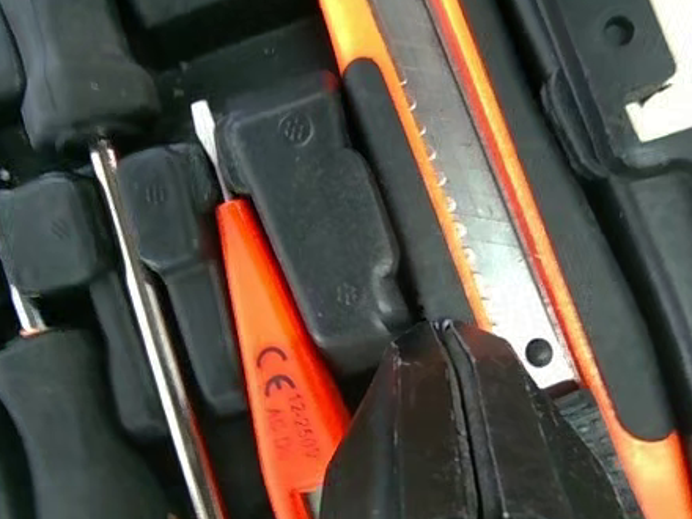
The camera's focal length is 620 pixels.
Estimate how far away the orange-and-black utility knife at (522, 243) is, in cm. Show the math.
True span ≈ 2.5 cm
Edge pixels: (456, 274), (592, 212)
Apparent span = √((592 − 456)² + (274 − 212)²) = 149 px
Distance = focal length × true span / apparent span = 620 × 2.5 / 149 = 10.4 cm
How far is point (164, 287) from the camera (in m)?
0.114
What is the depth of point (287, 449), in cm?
10.8
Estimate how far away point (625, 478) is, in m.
0.104
